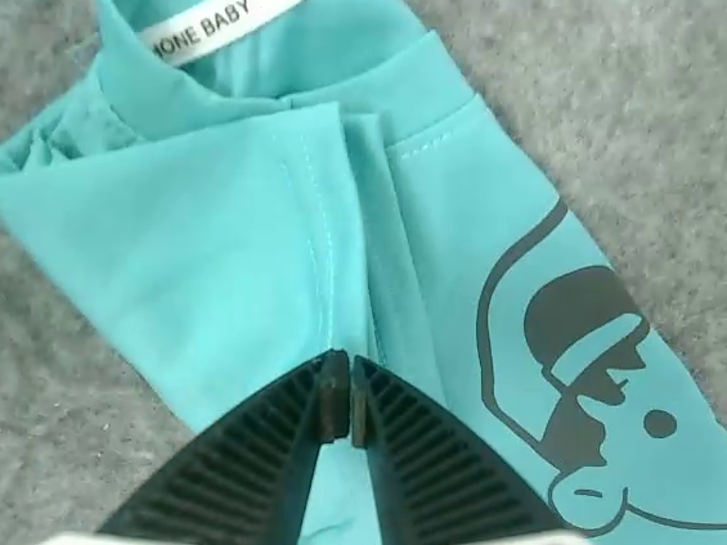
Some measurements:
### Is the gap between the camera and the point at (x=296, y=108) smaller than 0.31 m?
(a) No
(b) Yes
(b)

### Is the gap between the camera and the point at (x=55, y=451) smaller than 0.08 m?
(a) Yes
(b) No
(b)

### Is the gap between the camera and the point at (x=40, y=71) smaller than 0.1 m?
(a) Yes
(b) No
(b)

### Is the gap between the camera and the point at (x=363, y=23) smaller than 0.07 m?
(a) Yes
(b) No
(b)

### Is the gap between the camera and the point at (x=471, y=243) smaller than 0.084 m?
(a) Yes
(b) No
(b)

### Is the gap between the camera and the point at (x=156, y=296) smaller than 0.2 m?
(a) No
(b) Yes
(b)

